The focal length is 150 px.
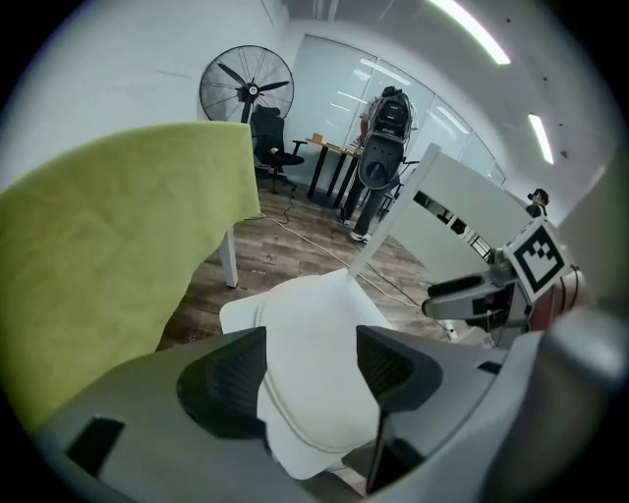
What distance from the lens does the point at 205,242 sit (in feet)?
1.09

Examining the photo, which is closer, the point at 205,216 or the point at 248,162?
the point at 205,216

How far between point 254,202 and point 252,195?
3.8 cm

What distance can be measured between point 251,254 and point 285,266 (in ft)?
0.86

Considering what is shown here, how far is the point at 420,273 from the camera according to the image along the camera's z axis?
4.955 ft

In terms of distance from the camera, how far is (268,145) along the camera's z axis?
170.0 cm

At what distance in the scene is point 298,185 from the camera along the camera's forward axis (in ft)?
7.99

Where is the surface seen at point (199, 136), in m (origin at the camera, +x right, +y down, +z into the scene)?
(-0.219, -0.220, 0.194)

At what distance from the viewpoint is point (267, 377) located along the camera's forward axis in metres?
0.21

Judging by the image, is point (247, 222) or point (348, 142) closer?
point (247, 222)

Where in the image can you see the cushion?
[315, 368]

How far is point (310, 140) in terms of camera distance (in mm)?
1493

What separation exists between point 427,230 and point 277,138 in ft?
7.92

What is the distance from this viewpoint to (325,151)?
1.70 m

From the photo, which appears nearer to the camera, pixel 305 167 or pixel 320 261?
pixel 320 261

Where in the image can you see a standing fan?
(246, 87)

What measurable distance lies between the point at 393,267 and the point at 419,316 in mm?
555

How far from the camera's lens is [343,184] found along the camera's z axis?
1.87 m

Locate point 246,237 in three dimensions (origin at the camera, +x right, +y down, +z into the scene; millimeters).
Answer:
(-551, -119, 1129)
